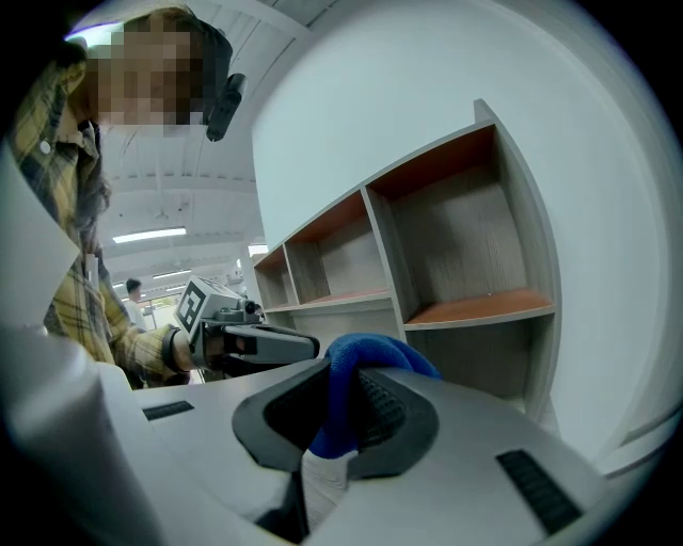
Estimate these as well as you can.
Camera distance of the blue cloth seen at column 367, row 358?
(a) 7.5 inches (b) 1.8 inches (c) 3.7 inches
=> c
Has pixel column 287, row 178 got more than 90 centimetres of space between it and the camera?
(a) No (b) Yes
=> a
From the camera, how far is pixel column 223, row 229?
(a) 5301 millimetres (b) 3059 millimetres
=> b
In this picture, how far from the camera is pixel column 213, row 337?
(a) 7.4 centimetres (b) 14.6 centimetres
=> b
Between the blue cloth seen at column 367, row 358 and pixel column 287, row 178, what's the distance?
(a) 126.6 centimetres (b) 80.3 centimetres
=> b
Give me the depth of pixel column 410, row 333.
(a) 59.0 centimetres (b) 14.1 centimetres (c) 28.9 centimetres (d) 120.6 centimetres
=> c
